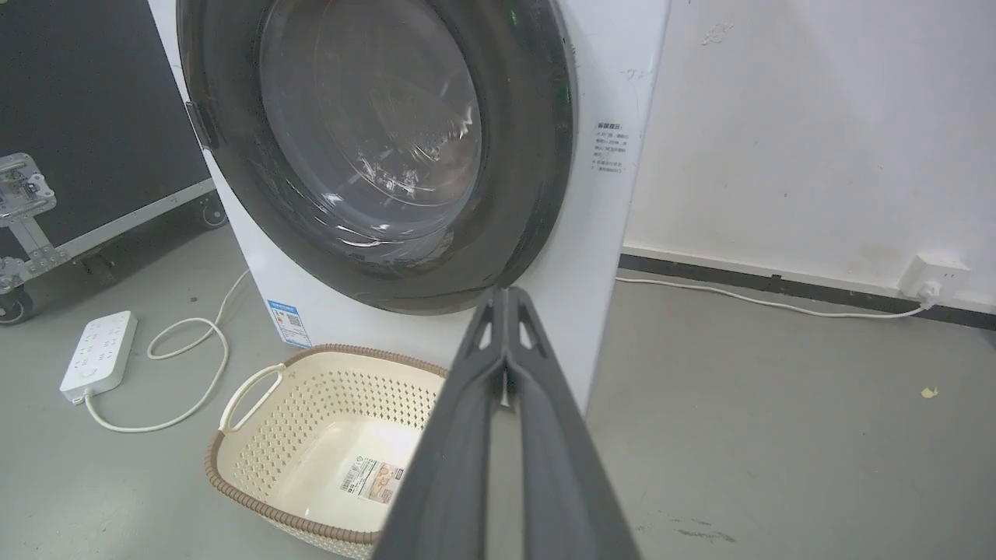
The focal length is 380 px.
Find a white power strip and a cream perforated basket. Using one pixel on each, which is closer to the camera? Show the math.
White power strip: pixel (95, 372), depth ~ 70.7 cm
Cream perforated basket: pixel (309, 460), depth ~ 58.8 cm
Comparison: 58.8 < 70.7
Closer to the camera: cream perforated basket
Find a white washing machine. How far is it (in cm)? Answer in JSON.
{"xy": [420, 127], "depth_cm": 45.2}
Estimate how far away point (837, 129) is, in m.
0.71
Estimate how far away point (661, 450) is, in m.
0.61
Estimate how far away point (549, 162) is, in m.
0.33
